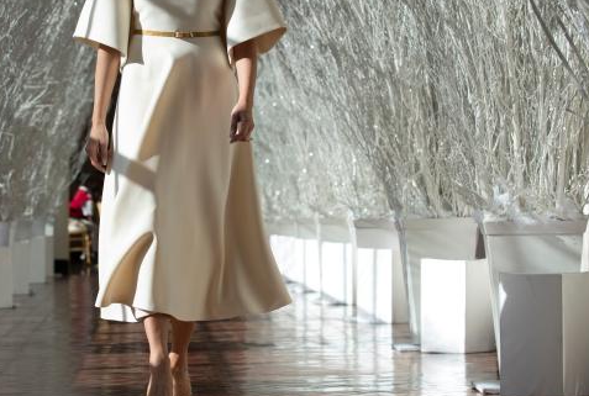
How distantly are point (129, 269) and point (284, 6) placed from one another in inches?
157

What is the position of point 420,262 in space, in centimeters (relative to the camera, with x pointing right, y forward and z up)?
(52, 610, -27)

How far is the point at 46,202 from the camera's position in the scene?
45.8ft

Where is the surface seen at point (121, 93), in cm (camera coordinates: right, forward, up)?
(-49, 408, 30)

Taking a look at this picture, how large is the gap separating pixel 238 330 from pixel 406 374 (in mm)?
2536

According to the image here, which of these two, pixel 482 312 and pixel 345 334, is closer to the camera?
pixel 482 312

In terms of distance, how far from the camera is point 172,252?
397cm

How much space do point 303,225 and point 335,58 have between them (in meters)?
6.24

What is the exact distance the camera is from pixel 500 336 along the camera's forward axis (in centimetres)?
440

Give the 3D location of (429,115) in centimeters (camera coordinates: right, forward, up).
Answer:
(55, 594, 34)

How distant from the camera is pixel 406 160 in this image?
6.03 metres

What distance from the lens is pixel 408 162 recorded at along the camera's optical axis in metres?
6.03

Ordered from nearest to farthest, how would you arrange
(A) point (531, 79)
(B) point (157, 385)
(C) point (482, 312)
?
1. (B) point (157, 385)
2. (A) point (531, 79)
3. (C) point (482, 312)

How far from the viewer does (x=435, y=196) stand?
604 cm

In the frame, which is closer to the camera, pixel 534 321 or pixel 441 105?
pixel 534 321

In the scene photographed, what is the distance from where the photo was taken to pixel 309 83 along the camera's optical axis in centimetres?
804

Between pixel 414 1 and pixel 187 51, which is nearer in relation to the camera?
pixel 187 51

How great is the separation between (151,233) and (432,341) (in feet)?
6.82

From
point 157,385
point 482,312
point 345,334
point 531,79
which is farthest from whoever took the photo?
point 345,334

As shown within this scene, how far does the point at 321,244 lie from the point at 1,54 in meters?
4.40

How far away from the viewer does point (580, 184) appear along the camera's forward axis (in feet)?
15.5

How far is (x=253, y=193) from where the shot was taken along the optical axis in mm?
4221

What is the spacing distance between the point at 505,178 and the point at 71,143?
9.44 m
